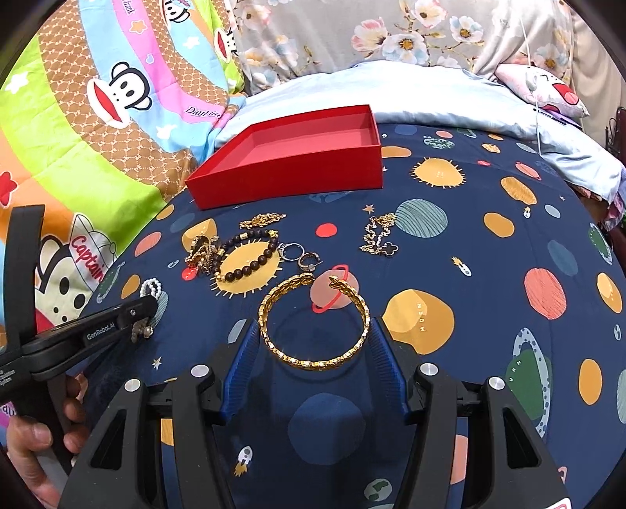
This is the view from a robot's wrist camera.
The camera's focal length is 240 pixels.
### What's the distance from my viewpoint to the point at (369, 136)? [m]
About 0.362 m

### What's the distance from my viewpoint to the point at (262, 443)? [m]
About 0.107 m

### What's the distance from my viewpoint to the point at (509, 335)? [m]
About 0.113 m

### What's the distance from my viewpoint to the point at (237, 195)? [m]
About 0.277 m

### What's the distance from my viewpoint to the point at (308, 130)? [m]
About 0.420 m

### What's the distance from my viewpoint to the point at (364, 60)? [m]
About 0.842 m

